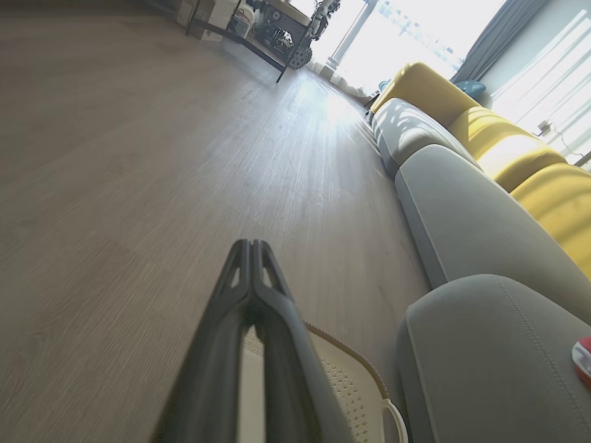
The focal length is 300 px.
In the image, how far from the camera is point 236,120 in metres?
1.290

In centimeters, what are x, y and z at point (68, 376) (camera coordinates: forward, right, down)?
(37.5, -30.9, 21.4)

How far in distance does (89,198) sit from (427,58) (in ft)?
12.588

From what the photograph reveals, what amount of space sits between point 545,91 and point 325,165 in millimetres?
2141

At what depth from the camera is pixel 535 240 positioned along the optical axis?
39.69 inches

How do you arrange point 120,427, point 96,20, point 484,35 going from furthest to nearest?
1. point 484,35
2. point 96,20
3. point 120,427

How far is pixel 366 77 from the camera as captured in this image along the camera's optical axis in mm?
3538

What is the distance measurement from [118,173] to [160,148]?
19.3 cm

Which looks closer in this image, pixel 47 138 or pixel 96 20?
pixel 47 138

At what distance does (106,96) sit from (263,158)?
1.897ft

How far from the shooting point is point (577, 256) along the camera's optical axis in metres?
1.280

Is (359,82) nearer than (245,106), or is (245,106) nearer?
(245,106)

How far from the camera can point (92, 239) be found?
53.2 cm

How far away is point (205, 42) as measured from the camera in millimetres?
1908

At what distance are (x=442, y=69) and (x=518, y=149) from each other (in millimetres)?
2050

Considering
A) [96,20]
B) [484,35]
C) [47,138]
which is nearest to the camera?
[47,138]

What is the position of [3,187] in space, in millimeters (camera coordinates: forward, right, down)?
(491, -548, -62)

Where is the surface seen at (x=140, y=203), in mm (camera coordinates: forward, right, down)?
(659, -360, -41)

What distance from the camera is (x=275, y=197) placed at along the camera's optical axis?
1.016 meters

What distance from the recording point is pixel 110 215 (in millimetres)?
589

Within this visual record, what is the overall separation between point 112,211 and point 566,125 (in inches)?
106.53

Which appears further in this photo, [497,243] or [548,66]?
[548,66]

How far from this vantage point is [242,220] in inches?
32.62
